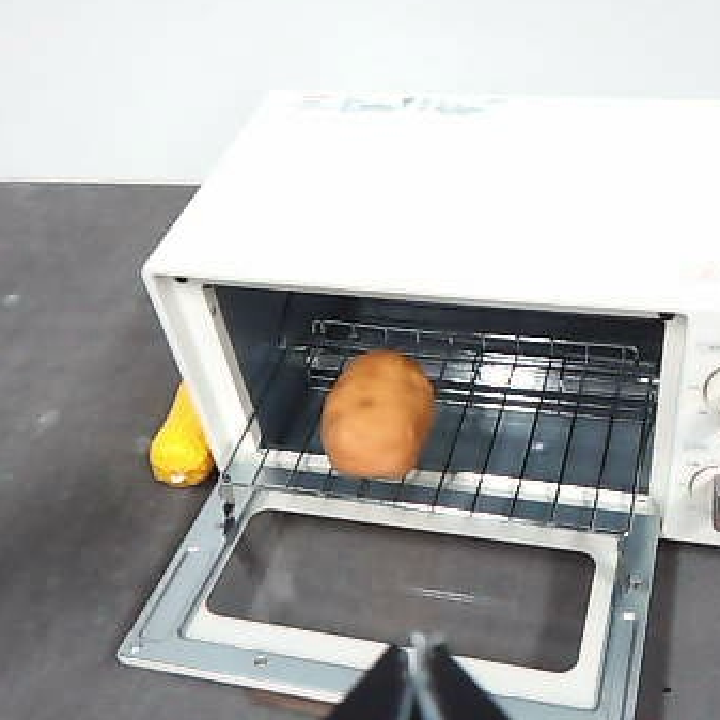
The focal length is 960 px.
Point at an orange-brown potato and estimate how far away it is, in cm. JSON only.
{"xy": [379, 402], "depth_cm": 53.7}
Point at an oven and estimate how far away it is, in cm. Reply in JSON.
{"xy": [622, 385], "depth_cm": 66.4}
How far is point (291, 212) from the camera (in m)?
0.549
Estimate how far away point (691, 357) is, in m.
0.481
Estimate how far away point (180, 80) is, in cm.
90.0
